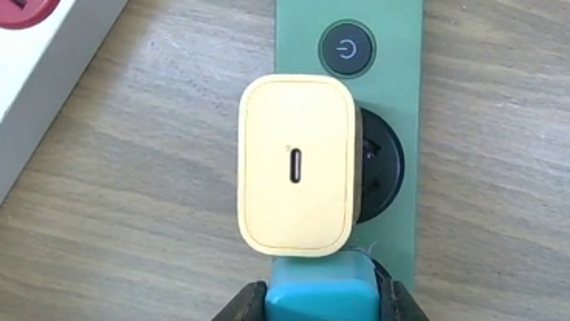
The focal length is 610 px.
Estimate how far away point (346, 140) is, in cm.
14.3
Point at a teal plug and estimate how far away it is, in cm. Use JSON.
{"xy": [322, 300], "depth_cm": 12.9}
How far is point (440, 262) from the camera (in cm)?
22.0
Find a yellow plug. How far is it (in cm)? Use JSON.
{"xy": [299, 120], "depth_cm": 14.3}
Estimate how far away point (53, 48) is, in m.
0.199
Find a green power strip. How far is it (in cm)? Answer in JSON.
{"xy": [350, 3], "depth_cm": 18.4}
